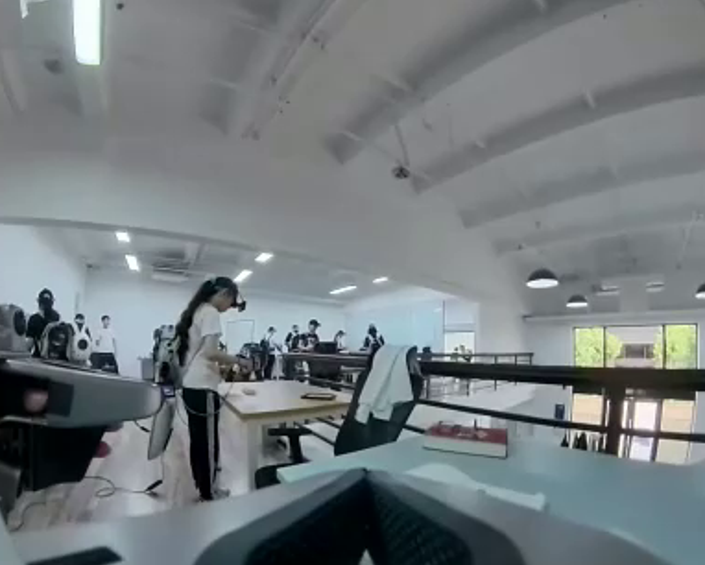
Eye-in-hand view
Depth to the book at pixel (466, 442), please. The camera is 0.73 m from the book at pixel (466, 442).
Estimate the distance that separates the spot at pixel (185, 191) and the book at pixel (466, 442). 3.17 m
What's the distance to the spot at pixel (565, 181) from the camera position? I'd estimate 3.77 m.
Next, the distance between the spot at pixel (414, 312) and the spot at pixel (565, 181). roughly 3.71 m
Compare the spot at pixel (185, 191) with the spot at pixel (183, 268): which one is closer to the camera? Closer: the spot at pixel (185, 191)
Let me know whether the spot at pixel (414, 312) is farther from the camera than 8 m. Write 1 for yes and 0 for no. 0
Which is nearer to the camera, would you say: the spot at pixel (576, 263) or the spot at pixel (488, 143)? The spot at pixel (488, 143) is nearer.
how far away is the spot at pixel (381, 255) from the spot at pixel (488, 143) Around 2.14 m, point to point.
